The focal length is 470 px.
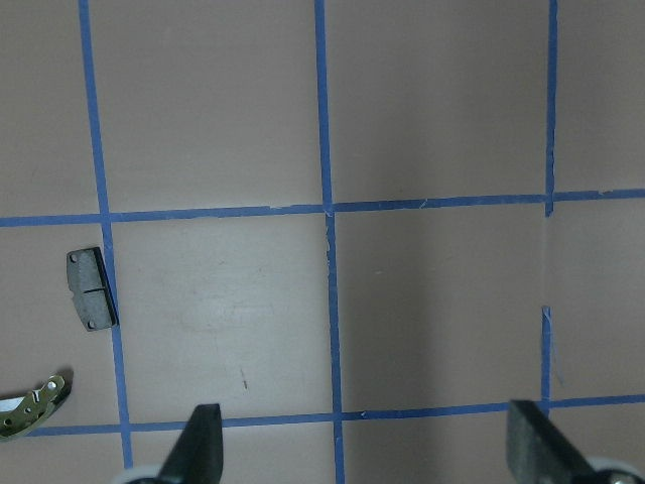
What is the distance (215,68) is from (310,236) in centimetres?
20.2

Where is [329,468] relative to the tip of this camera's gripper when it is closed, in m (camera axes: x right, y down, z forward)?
(-0.008, 0.204, 0.383)

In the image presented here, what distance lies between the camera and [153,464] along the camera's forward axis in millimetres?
535

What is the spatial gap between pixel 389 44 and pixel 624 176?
29.6 centimetres

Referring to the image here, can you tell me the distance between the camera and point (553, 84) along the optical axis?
500mm

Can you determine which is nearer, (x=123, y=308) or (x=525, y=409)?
(x=525, y=409)

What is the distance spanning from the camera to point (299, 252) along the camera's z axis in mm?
512

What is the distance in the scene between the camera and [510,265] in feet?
1.713

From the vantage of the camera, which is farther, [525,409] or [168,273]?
[168,273]

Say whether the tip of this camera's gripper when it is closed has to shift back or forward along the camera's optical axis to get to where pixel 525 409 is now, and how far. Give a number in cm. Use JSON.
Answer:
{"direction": "back", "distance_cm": 2.5}

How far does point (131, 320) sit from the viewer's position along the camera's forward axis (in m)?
0.514

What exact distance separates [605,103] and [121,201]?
53.1cm

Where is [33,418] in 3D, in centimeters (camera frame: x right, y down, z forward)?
(-31.5, 18.9, 50.3)

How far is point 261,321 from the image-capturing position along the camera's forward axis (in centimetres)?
51.9

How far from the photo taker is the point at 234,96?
1.605 ft

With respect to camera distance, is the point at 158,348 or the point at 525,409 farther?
the point at 158,348

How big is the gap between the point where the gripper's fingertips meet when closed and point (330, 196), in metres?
0.362

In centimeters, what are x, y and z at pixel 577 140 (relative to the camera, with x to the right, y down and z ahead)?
(27.5, -11.2, 50.8)

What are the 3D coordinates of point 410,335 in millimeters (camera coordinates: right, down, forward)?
(96, 103, 527)

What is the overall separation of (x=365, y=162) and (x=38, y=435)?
478 mm

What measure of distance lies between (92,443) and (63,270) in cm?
20.0

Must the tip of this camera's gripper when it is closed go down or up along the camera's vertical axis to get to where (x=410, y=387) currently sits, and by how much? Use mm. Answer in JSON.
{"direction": "down", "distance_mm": 107}

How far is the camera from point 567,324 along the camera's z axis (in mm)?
533

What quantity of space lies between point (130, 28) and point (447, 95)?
0.336 m

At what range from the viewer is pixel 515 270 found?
1.717 ft
